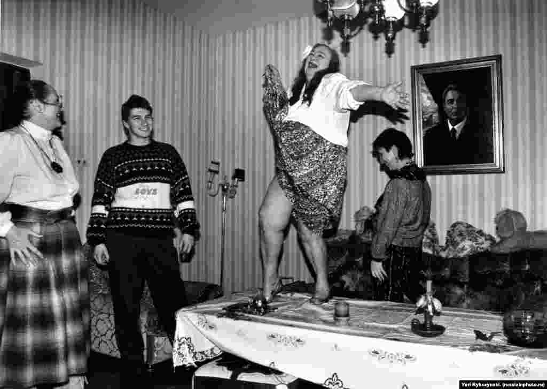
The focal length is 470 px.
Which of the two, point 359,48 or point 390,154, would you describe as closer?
point 390,154

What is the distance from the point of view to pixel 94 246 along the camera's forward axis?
2674 mm

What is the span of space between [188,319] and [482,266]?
2.06 meters

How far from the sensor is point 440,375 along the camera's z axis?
1447 millimetres

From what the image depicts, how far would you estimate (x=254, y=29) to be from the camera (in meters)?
4.71

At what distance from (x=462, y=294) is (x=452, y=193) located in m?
0.88

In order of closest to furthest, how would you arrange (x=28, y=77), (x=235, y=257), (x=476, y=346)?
(x=476, y=346), (x=28, y=77), (x=235, y=257)

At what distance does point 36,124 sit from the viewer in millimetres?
2201

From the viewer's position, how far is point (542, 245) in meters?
3.00

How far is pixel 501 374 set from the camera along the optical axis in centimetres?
136

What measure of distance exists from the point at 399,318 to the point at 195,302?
173 cm

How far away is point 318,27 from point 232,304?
119 inches

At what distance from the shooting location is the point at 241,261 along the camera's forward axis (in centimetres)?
465

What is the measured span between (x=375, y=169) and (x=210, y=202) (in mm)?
1718

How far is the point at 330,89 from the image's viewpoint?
2.10 metres

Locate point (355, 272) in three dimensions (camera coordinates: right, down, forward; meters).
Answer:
(0.62, 0.59, 3.52)

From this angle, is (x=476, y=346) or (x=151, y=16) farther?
(x=151, y=16)

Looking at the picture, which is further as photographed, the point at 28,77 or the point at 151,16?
the point at 151,16

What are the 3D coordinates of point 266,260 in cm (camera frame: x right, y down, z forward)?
(-3, 33, 233)

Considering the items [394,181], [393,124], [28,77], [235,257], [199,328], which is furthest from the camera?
[235,257]

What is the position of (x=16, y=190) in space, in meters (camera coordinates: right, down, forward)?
(-1.13, -0.02, 2.06)

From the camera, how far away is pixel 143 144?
9.16 ft

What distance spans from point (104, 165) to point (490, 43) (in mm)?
2952
